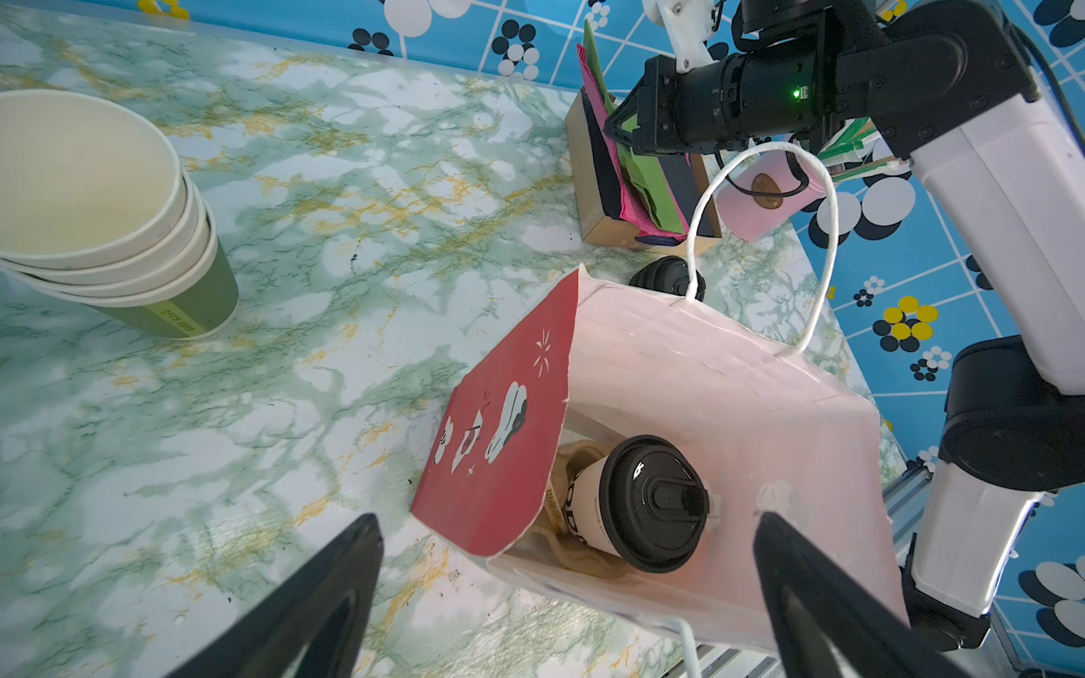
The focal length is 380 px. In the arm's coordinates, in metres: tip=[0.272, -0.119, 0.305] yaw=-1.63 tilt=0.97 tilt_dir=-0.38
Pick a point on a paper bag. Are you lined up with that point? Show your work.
Paper bag: pixel (619, 361)
Spot straight below the gripper: (521, 527)
Offset right in the picture ≈ 0.099 m
Offset up in the picture ≈ 0.091 m
Picture right, in the arm's axes = (cos(yaw), sin(yaw)) = (cos(-1.63), sin(-1.63)) = (-0.059, -0.998)
Picture up, in the arm's axes = (-sin(yaw), cos(yaw)) = (0.998, -0.059)
Move = offset right · picture right + offset up · picture up = 0.099 · (-0.059, -0.998) + 0.091 · (0.998, -0.059) = (0.085, -0.104) m
New position = tip + move = (0.272, -0.119) + (0.085, -0.104) = (0.357, -0.223) m
Distance to move = √(0.085² + (-0.104)²) = 0.134 m
Lined up (within 0.02 m)? 0.134 ≥ 0.02, so no
